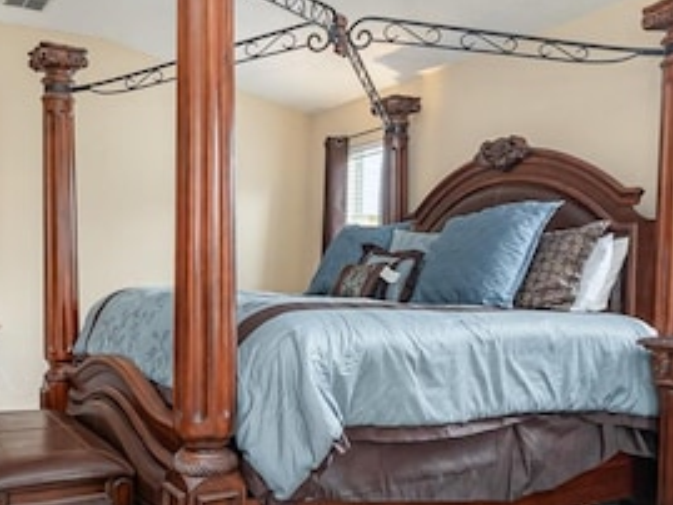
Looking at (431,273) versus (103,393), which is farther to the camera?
(431,273)

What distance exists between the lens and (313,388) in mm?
2153

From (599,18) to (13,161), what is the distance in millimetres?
3712

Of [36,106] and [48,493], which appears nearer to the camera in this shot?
[48,493]

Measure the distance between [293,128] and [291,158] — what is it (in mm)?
250

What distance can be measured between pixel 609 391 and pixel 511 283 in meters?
0.69

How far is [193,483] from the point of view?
203 cm

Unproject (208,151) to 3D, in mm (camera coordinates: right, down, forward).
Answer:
(-366, -280, 2065)

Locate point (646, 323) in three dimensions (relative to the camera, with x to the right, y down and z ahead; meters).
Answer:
(1.32, 0.33, 3.47)

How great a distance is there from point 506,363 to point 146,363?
4.35 feet

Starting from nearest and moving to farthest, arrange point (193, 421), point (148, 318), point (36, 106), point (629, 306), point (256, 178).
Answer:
point (193, 421) → point (148, 318) → point (629, 306) → point (36, 106) → point (256, 178)

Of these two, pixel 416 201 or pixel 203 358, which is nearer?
pixel 203 358

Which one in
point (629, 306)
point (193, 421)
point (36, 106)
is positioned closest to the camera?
point (193, 421)

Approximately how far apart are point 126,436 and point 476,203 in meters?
2.55

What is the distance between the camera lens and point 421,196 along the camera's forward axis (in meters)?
5.19

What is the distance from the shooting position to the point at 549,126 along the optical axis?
4380 millimetres

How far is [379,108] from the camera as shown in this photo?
4656 mm

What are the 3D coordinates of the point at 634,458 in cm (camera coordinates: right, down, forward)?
(120, 87, 324)

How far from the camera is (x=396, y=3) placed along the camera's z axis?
13.7ft

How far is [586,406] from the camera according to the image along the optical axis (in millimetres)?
3002

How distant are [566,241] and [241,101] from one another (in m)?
3.13

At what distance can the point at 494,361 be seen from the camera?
106 inches

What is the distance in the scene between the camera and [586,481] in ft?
10.1
